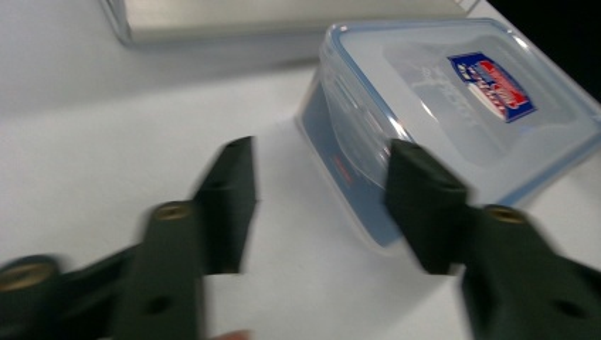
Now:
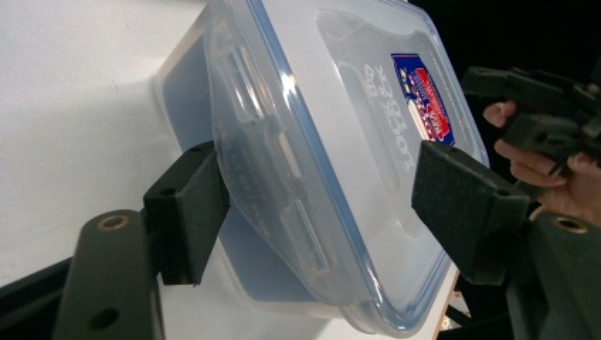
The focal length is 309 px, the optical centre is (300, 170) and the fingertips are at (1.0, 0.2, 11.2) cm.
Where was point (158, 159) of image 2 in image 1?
[303, 159]
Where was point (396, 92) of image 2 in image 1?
[454, 80]
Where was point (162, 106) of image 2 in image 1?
[302, 128]
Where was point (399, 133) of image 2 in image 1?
[459, 105]
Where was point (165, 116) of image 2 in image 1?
[304, 133]
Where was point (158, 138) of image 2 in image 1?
[301, 147]
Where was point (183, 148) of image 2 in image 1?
[317, 148]
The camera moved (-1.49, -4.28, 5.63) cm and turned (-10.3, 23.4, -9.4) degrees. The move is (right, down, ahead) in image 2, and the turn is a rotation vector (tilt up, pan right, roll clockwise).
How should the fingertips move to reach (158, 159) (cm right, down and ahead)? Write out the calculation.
Match in image 1: (303, 159)
Lens distortion: small
Corrected for the turn = (303, 159) rotated by (10.3, -23.4, 9.4) degrees = (176, 88)
Parallax in y = 88 - 159 = -71 px
Pixels from centre = 88 - 170 = -82 px
Depth = (focal length × move down - pixels from centre × move ahead) / parallax = (309 × (-4.28) - (-82) × 5.63) / (-71) = (-1322.52 - (-461.66)) / (-71) = -860.86 / (-71) = 12.1 cm
Right of the camera = (x - centre x) × depth / focal length = (158 - 300) × 12.1 / 309 = -5.6 cm
Down from the camera = (y - centre y) × depth / focal length = (159 - 170) × 12.1 / 309 = -0.4 cm
From the fingertips = (right, down, depth) - fingertips = (-5.6, -0.4, 12.1) - (1.0, 0.2, 11.2) = (-6.6, -0.6, 0.9) cm
Would the fingertips close on that exact spot? no
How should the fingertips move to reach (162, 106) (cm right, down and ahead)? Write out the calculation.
Match in image 1: (302, 128)
Lens distortion: small
Corrected for the turn = (302, 128) rotated by (10.3, -23.4, 9.4) degrees = (179, 52)
Parallax in y = 52 - 106 = -54 px
Pixels from centre = 52 - 170 = -118 px
Depth = (focal length × move down - pixels from centre × move ahead) / parallax = (309 × (-4.28) - (-118) × 5.63) / (-54) = (-1322.52 - (-664.34)) / (-54) = -658.18 / (-54) = 12.2 cm
Right of the camera = (x - centre x) × depth / focal length = (162 - 300) × 12.2 / 309 = -5.4 cm
Down from the camera = (y - centre y) × depth / focal length = (106 - 170) × 12.2 / 309 = -2.5 cm
From the fingertips = (right, down, depth) - fingertips = (-5.4, -2.5, 12.2) - (1.0, 0.2, 11.2) = (-6.4, -2.7, 1.0) cm
Would the fingertips close on that exact spot? no
